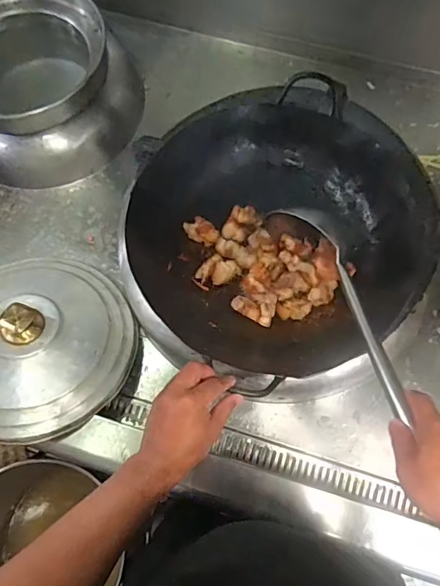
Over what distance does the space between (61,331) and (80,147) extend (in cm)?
39.1

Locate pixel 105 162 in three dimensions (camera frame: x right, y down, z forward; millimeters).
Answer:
(-227, -255, 945)

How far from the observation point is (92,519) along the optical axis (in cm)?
44.1

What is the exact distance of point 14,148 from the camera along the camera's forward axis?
87.9 cm

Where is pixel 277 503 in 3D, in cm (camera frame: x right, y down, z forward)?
(8.5, 31.0, 65.8)

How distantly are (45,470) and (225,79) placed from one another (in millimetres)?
914

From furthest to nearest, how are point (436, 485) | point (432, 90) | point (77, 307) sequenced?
point (432, 90) > point (77, 307) > point (436, 485)

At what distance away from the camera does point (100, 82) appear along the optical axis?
89.7 cm

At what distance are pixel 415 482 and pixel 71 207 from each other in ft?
2.482

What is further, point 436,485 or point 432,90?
point 432,90

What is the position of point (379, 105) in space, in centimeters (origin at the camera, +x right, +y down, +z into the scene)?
(31.4, -36.6, 96.4)

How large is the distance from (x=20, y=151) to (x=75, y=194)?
117 millimetres

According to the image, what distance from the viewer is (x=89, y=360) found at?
723mm

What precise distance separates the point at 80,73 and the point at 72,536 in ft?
2.752

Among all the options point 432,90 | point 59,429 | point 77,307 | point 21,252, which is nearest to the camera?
point 59,429

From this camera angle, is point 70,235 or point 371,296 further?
point 70,235

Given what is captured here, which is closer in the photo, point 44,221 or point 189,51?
point 44,221

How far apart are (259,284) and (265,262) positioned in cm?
3.9

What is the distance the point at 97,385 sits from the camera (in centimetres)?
71.9

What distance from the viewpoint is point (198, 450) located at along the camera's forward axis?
1.685 ft

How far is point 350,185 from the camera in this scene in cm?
79.3

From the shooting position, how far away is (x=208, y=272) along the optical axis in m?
0.752

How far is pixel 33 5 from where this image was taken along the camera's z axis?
2.880 ft
